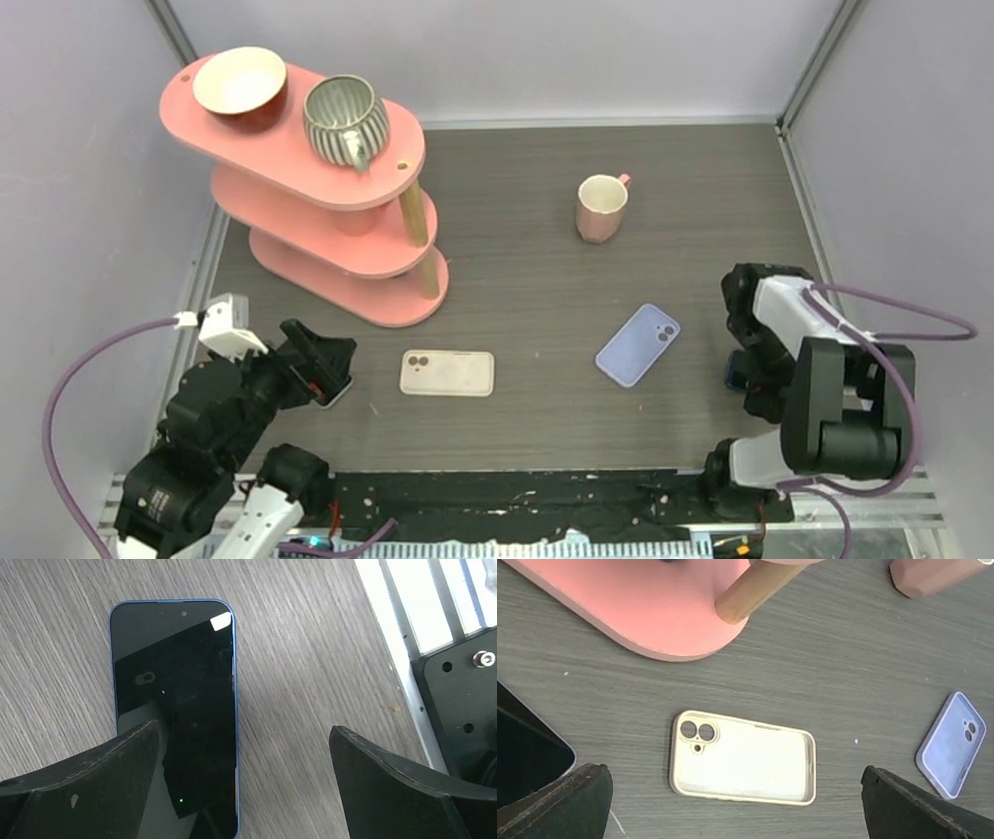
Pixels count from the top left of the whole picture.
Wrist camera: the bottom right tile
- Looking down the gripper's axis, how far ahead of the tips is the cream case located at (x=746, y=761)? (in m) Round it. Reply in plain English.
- 0.16 meters forward.
